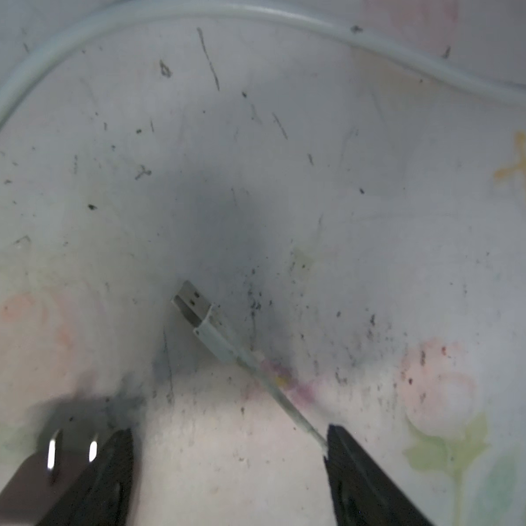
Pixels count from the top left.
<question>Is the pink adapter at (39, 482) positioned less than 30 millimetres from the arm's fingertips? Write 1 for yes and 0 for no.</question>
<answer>0</answer>
